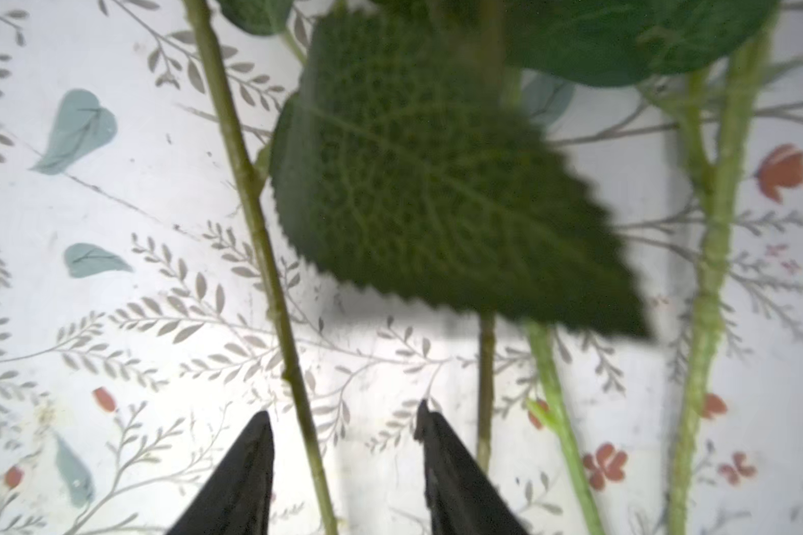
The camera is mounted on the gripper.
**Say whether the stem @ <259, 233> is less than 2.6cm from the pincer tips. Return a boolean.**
false

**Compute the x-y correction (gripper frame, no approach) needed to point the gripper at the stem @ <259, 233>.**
left: 3.1cm / up: 4.0cm

